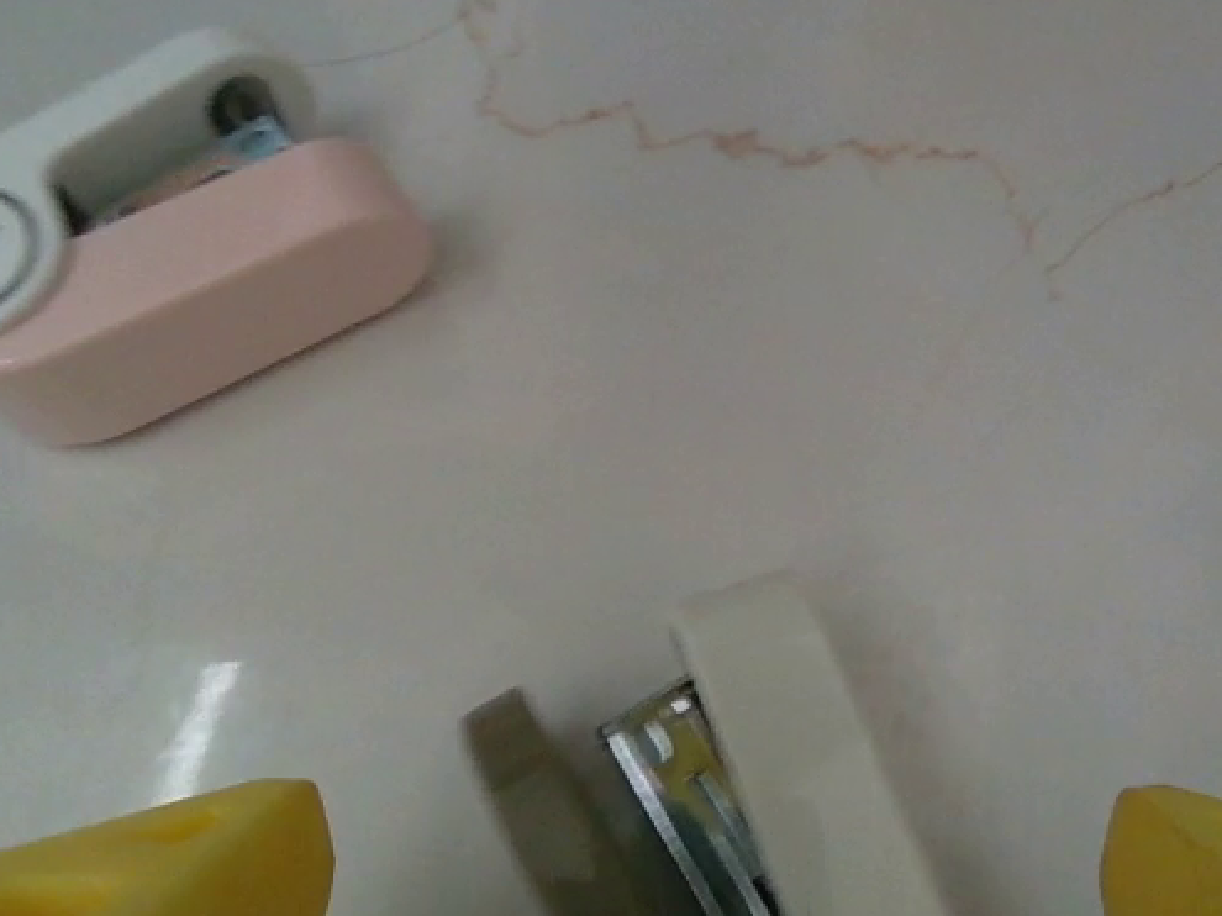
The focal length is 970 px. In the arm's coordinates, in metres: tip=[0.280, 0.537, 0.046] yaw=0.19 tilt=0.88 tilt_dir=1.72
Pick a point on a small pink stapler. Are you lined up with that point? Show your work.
Small pink stapler: at (156, 235)
Going straight down, the gripper lands at: (713, 833)
Offset right in the image ~ -0.072 m
Offset up in the image ~ 0.072 m
Image right, in the arm's axes = (cos(yaw), sin(yaw)) = (cos(0.19), sin(0.19)) = (0.982, 0.189)
Image up, in the arm's axes = (-sin(yaw), cos(yaw)) = (-0.189, 0.982)
Move = offset right * image right + offset up * image up = -0.072 * (0.982, 0.189) + 0.072 * (-0.189, 0.982) = (-0.084, 0.057) m
Goal = tip + move = (0.280, 0.537) + (-0.084, 0.057) = (0.196, 0.594) m
Length of the move = sqrt((-0.084)**2 + 0.057**2) = 0.102 m
Lined up (within 0.02 m)? 0.102 >= 0.02, so no
